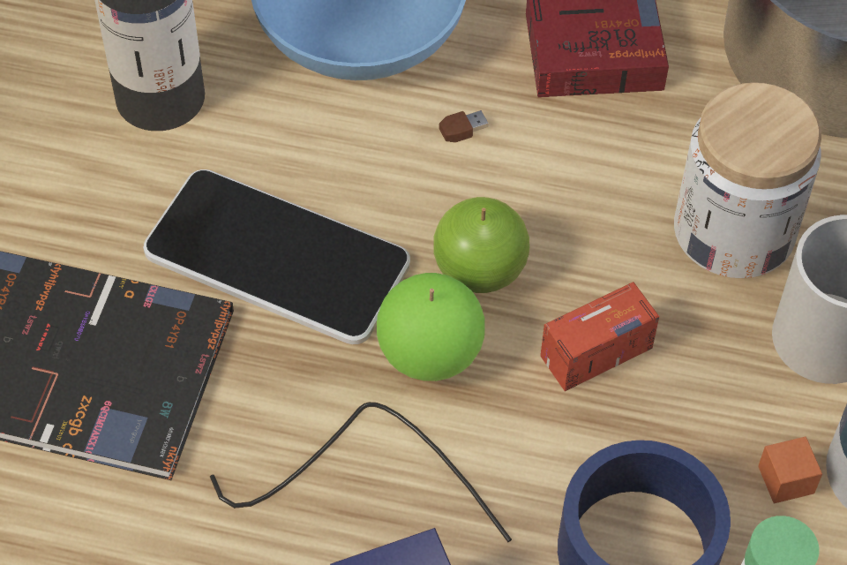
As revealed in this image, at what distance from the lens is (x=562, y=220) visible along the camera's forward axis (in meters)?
1.187

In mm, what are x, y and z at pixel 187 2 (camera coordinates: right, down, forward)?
(-147, -174, 1150)

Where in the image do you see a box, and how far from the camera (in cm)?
[599,335], 109.4 cm

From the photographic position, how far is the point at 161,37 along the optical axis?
3.771 ft

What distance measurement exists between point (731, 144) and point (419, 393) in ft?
0.780

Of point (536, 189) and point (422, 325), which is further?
point (536, 189)

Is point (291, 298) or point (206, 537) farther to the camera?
point (291, 298)

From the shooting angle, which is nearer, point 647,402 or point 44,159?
point 647,402

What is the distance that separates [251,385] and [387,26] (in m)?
0.294

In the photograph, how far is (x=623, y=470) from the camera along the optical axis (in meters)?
1.056

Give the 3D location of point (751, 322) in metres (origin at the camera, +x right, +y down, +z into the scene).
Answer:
(0.203, 0.025, 1.145)

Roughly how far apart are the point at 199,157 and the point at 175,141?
0.071 feet

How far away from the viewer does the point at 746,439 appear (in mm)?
1100

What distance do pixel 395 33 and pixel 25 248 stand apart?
0.963ft

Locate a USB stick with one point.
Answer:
(461,125)

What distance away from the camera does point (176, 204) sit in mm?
1180

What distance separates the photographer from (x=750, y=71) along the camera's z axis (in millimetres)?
1232

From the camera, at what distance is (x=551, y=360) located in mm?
1113

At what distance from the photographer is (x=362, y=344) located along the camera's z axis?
1.133 m
